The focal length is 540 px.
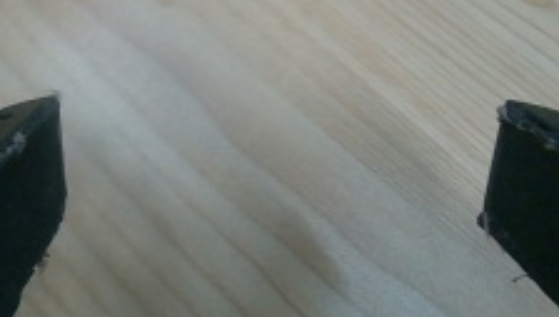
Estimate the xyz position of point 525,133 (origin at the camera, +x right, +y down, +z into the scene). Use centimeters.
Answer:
(3.8, -0.4, 9.0)

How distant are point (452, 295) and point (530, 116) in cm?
6.2

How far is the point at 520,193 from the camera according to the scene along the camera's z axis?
9.3cm

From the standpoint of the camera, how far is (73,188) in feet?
0.389

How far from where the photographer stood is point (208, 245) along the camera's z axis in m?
0.124

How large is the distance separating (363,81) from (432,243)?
4.6 centimetres

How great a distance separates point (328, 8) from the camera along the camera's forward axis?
0.158 meters

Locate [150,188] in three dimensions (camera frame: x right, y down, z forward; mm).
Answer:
(-30, 7, 124)

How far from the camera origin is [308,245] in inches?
5.20

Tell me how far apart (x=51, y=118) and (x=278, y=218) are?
0.203 ft

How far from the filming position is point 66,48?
12.9 cm

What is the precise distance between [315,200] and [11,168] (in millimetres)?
79

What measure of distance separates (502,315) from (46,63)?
0.418ft

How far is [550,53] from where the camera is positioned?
18.0cm

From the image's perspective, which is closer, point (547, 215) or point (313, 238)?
point (547, 215)

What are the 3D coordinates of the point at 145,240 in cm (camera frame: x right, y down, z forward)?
(-3.0, 1.8, 12.0)

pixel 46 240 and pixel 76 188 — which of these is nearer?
pixel 46 240

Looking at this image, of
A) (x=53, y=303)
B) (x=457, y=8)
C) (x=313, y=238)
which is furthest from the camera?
(x=457, y=8)

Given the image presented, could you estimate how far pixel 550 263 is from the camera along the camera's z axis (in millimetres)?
88

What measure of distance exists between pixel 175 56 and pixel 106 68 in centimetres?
1.8

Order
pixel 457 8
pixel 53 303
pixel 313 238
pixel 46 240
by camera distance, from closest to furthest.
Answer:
pixel 46 240, pixel 53 303, pixel 313 238, pixel 457 8

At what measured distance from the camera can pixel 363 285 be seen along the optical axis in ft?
0.437

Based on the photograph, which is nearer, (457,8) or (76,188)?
(76,188)
